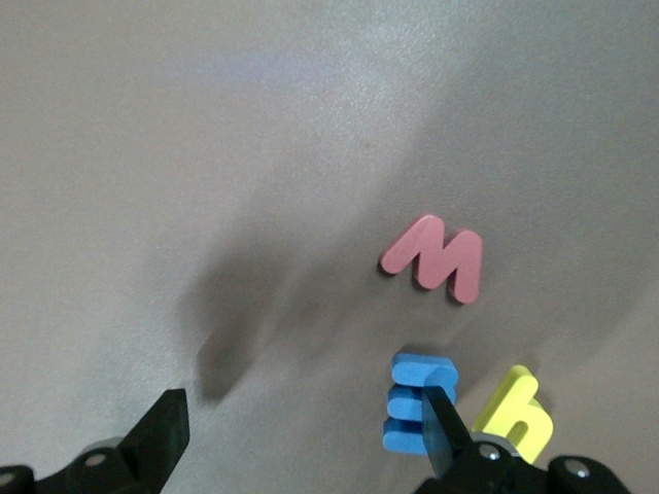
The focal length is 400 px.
Input: what is distance between point 348,222 and point 439,129
[inches]
Output: 1.8 in.
Input: Work out whether point 77,430 or point 359,27 is the more distant one.
Output: Point 77,430.
Input: How far is point 348,222 from me, looking through this camera? [inches]
Output: 5.6 in.
Input: Find the depth of point 422,115. [inches]
Output: 5.4 in.
Input: Estimate, in the real 3D scene, the distance from point 170,133 to point 597,372. [inches]
Output: 7.1 in.
Input: How much distance separates the camera from point 597,372? [inches]
Output: 5.9 in.
